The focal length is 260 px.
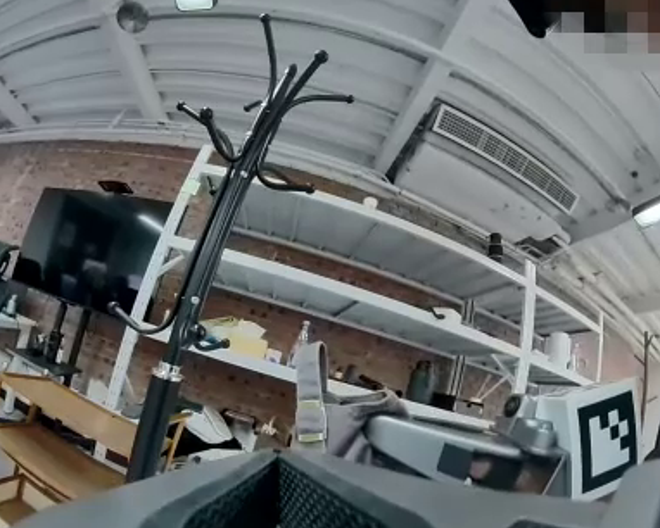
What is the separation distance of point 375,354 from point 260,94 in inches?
82.67

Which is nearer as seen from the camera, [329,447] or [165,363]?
[329,447]

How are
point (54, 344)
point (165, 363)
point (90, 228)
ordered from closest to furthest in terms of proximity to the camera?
point (165, 363), point (54, 344), point (90, 228)

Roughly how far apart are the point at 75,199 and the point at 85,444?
161.5 cm

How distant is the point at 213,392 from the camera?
4.513 ft

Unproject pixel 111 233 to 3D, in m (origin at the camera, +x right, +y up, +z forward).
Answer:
(-1.213, 0.238, 1.186)

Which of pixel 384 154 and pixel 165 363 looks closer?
pixel 165 363

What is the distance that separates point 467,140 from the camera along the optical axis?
1.62m

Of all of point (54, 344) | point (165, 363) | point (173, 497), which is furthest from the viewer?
point (54, 344)

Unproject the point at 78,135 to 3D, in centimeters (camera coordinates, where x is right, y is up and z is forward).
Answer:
(-222.3, 139.1, 172.9)

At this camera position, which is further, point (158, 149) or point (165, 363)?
point (158, 149)

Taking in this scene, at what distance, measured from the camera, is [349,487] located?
66 mm

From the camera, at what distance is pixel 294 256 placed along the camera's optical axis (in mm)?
1802

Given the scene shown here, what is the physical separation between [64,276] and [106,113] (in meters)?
1.98

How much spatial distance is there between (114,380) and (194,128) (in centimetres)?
197.4

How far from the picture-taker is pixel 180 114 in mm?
2063

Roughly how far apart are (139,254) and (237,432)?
3.537 feet

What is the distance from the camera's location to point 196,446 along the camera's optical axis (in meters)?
0.77

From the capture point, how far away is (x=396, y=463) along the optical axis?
0.14 metres

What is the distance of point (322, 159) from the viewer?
1999mm

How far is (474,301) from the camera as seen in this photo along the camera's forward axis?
76.89 inches

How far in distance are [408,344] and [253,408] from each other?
1.15 meters

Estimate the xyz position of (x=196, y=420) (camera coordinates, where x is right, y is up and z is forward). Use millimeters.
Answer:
(-558, -658, 875)
